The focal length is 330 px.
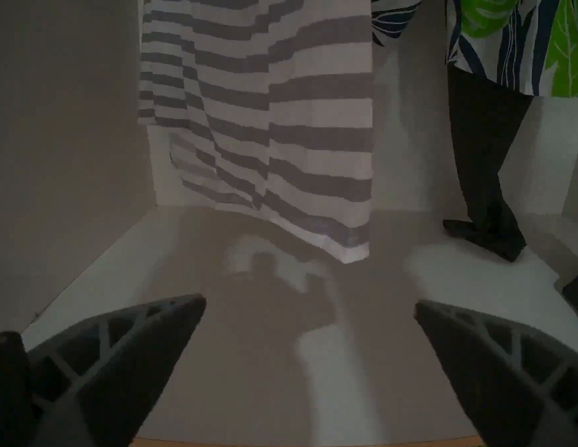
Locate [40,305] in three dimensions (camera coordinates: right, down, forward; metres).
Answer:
(-0.308, 0.102, 0.371)

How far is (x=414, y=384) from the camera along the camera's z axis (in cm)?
28.7

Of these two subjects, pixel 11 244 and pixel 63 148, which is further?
pixel 63 148

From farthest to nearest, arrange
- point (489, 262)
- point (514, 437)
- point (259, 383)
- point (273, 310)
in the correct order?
point (489, 262) > point (273, 310) > point (259, 383) > point (514, 437)

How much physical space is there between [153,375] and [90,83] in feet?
1.71

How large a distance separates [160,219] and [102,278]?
21.9 centimetres

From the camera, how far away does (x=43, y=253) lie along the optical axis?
0.38 meters

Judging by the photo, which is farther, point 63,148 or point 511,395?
point 63,148

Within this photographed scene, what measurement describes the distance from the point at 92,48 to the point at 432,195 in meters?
0.70

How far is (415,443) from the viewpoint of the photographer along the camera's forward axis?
9.23 inches

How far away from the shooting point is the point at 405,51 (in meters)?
0.58

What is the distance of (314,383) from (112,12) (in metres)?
0.62

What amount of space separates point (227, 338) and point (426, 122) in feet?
1.83

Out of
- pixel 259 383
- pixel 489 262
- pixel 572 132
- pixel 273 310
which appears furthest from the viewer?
pixel 572 132

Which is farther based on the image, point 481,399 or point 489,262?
point 489,262

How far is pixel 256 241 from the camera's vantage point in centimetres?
56.6

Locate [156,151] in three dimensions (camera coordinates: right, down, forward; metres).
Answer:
(-0.279, -0.150, 0.670)

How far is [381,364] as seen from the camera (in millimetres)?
311

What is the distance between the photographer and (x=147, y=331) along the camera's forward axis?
8.2 centimetres

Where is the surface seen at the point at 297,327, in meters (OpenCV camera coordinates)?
(0.009, 0.118, 0.364)

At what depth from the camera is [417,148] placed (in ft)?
2.14

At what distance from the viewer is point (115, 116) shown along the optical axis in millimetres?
538

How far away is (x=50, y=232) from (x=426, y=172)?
67.6cm
